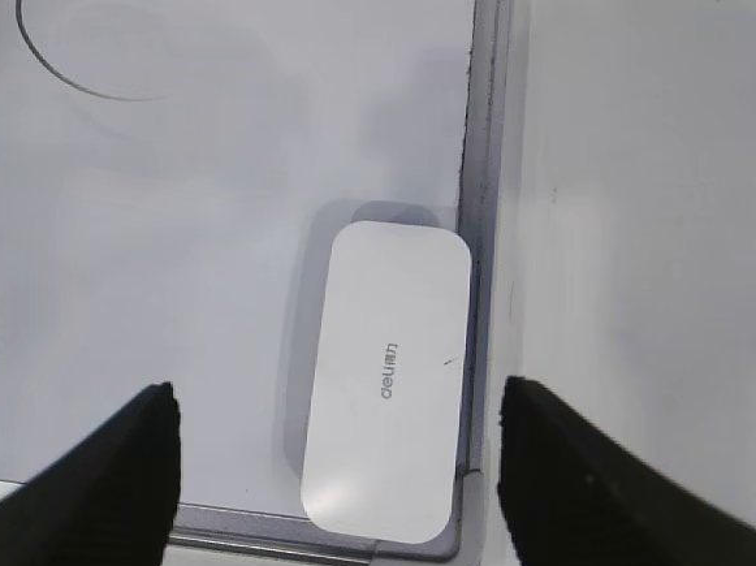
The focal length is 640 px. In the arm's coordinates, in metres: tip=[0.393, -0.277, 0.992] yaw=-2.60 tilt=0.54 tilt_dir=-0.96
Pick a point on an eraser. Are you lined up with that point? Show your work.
Eraser: at (388, 380)
Where the gripper would land: (345, 389)
Error right in the image ~ 0.017 m
Error up in the image ~ 0.004 m
Image right, in the arm's axes = (cos(yaw), sin(yaw)) = (cos(-2.60), sin(-2.60)) = (-0.857, -0.516)
Image up, in the arm's axes = (-sin(yaw), cos(yaw)) = (0.516, -0.857)
Move = error right * image right + error up * image up = 0.017 * (-0.857, -0.516) + 0.004 * (0.516, -0.857) = (-0.013, -0.012) m
Goal = tip + move = (0.393, -0.277) + (-0.013, -0.012) = (0.380, -0.289) m
Distance to move = sqrt((-0.013)**2 + (-0.012)**2) = 0.018 m
Lined up (within 0.02 m)? 0.018 < 0.02, so yes
